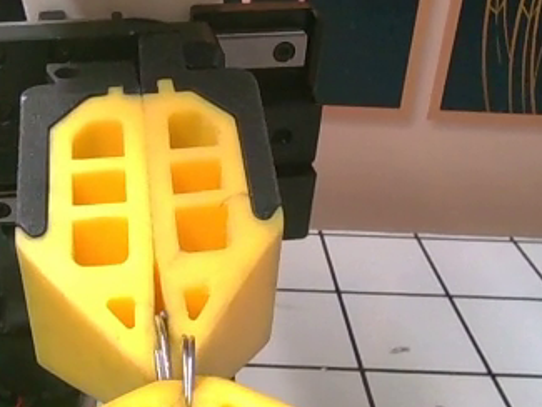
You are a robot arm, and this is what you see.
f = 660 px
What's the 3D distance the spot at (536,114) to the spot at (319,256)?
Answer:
29.1 centimeters
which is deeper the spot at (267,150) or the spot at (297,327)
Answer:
the spot at (297,327)
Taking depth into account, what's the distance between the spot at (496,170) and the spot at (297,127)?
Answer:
63.7 centimeters
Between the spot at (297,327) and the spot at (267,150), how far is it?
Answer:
44.3 centimeters
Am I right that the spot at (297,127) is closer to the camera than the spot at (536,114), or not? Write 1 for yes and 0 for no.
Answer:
1
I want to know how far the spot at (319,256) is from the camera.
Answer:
66.5 centimeters
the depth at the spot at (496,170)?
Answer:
77.3 centimeters
